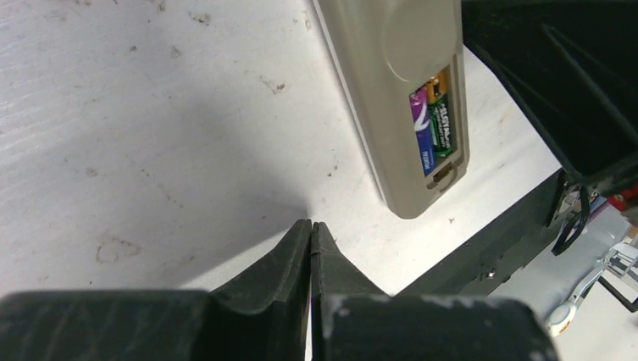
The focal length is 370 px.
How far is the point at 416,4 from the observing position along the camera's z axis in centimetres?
10.7

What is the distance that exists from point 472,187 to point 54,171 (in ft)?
0.713

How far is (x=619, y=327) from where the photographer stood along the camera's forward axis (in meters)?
2.067

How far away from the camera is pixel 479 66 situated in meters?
0.175

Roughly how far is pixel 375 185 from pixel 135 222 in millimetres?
104

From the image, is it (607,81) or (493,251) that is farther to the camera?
(493,251)

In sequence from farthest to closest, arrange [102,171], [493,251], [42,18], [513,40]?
[493,251] → [513,40] → [102,171] → [42,18]

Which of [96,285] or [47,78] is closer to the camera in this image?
[47,78]

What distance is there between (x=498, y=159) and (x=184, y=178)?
0.650ft

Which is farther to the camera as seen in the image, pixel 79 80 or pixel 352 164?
pixel 352 164

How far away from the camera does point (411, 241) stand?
0.222 metres

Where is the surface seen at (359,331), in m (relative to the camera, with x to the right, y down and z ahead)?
(0.003, 0.013, 0.031)

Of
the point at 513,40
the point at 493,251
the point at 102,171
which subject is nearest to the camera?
the point at 102,171

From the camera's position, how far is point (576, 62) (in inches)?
4.40

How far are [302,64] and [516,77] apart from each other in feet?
0.253

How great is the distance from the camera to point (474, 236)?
0.902ft

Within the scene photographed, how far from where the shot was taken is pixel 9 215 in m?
0.094

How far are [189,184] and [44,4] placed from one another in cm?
5.8

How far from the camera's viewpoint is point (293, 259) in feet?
0.323

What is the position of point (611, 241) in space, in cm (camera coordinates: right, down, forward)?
(54.0, 11.2, 65.8)

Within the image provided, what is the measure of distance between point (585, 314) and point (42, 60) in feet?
9.086

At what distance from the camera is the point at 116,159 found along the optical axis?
0.336ft

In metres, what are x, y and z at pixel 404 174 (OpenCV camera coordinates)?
(0.035, -0.002, 0.151)
